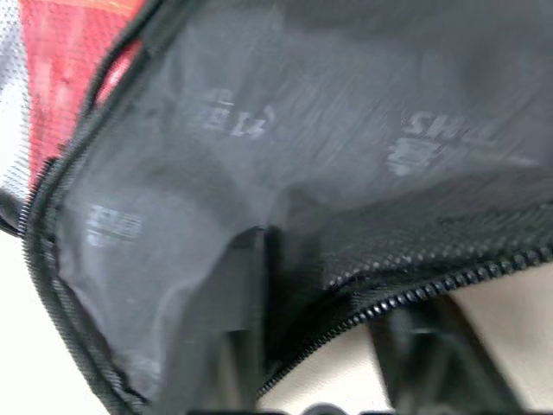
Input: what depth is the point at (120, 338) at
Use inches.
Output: Approximately 4.7 in.
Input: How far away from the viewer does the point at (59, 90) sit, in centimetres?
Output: Approximately 16.1 cm.
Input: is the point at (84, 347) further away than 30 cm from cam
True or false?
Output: False.
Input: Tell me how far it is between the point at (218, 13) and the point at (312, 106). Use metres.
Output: Approximately 0.054 m.
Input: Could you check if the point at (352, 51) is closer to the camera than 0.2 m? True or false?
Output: True.
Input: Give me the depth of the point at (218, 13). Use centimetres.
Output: Approximately 12.3 cm.
